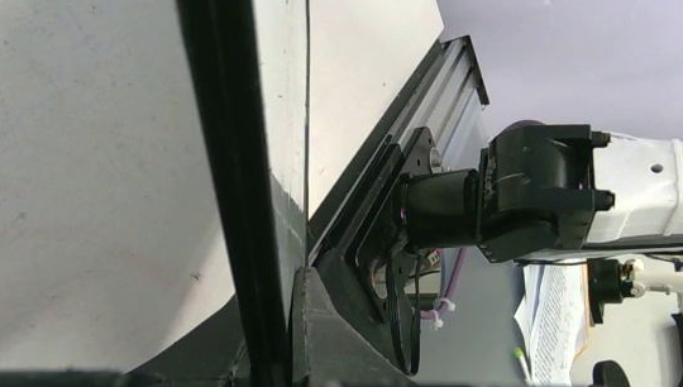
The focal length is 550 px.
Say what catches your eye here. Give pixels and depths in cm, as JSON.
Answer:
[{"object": "board", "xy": [237, 94], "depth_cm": 4.7}]

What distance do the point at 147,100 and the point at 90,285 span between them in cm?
9.0

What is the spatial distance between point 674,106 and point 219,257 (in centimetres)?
58.2

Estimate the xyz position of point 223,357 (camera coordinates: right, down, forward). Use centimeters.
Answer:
(-1.8, 2.5, 8.2)

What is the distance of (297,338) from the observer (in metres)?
0.091

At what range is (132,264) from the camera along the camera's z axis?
0.763 feet

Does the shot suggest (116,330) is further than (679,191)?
No

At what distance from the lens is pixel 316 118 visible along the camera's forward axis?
0.376 m

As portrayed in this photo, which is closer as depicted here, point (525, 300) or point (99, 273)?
point (99, 273)

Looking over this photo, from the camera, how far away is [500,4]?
0.635 m

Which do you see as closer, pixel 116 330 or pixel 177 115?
pixel 116 330

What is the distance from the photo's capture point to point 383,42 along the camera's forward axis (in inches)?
18.92

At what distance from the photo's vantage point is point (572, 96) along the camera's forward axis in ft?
2.216

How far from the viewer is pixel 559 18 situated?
0.623 meters

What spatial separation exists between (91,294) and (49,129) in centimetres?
6.7

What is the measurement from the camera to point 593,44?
628mm

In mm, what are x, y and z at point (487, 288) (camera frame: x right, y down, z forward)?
(172, 114, 657)

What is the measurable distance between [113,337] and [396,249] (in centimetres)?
25.3
